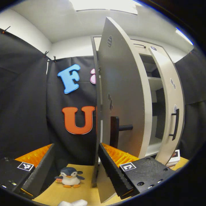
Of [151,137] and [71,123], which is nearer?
[151,137]

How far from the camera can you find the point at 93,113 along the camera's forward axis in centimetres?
87.4

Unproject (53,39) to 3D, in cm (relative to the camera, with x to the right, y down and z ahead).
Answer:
(-86.9, -148.0, 121.6)

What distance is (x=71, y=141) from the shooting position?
82.1 cm

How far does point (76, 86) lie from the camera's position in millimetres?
890

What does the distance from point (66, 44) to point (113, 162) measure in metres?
1.864

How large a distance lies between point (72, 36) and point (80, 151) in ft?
6.998

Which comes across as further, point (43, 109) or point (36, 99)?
point (43, 109)

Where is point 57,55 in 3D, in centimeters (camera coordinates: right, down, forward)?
(-67.9, -91.2, 118.2)

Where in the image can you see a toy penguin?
[69,177]

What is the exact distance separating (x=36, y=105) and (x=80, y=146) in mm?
629

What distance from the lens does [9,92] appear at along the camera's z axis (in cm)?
36.1

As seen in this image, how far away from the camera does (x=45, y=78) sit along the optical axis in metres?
0.774

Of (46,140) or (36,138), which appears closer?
(36,138)

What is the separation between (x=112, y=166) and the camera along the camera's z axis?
8.0cm

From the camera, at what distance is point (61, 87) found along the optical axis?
34.62 inches

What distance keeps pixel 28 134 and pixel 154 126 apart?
3.231 ft

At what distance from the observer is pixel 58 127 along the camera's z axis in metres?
0.811
